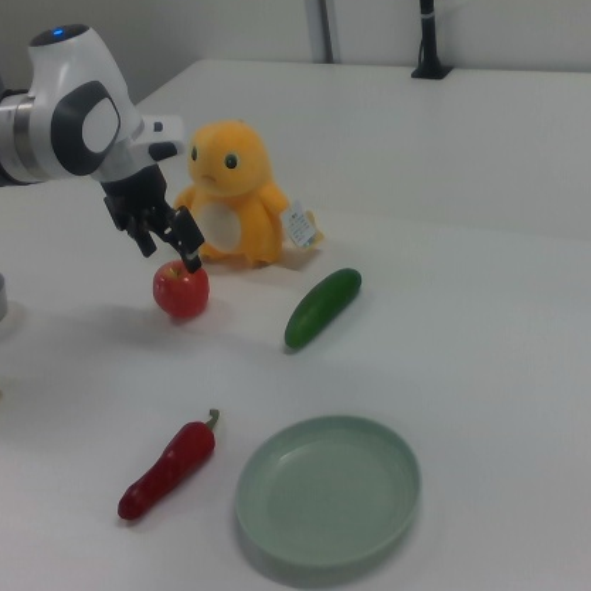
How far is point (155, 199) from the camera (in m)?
1.08
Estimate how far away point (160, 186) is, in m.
1.08
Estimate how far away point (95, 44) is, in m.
0.96
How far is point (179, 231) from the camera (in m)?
1.07
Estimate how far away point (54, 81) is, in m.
0.92
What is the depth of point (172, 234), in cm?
110.7
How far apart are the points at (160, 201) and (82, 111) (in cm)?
20.1
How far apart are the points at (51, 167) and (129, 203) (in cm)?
16.2
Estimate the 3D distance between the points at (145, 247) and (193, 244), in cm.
12.1
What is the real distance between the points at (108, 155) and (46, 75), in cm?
12.6
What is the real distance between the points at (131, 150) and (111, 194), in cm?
7.6
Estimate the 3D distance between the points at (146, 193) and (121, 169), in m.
0.05
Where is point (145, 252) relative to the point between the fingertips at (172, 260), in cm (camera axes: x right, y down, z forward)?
-4.0, -1.0, 1.7
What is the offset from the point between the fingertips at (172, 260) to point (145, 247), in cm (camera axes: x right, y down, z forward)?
-4.0, -1.7, 1.5
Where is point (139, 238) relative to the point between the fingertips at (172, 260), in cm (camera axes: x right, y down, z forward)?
-4.5, -2.9, 0.4
